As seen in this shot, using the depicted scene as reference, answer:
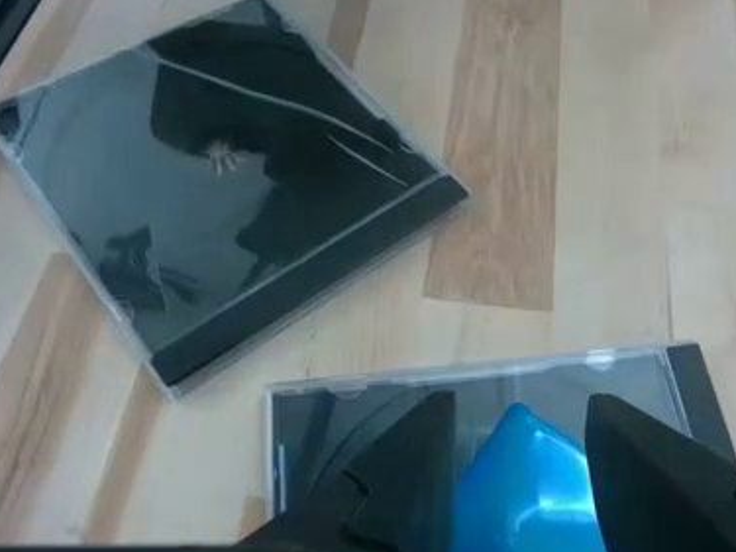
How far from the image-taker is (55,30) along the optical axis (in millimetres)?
299

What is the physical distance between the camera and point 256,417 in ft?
0.676

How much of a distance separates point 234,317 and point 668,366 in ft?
0.488

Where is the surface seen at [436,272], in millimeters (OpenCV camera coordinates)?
(25, -1, 230)

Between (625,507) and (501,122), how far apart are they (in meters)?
0.209

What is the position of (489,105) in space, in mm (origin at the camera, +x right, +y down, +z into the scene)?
(53, -73, 271)

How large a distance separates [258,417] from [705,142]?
8.31 inches

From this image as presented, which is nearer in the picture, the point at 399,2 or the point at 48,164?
the point at 48,164

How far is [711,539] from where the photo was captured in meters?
0.057

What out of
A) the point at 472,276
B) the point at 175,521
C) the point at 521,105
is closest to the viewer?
the point at 175,521

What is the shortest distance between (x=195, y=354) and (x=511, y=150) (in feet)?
0.472

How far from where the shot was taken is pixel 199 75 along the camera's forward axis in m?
0.281

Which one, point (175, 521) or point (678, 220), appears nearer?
point (175, 521)

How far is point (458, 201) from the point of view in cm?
24.0

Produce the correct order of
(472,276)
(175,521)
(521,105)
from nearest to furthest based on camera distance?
(175,521) → (472,276) → (521,105)

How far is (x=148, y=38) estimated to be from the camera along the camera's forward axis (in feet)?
0.967

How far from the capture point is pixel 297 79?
27.8 centimetres

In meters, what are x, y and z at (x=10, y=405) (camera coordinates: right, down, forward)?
(-0.109, 0.041, 0.213)

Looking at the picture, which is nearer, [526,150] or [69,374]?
[69,374]

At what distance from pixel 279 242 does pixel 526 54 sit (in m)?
0.145

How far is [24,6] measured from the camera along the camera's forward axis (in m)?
0.308

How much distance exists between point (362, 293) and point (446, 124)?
8.6cm

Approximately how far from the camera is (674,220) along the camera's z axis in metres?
0.237
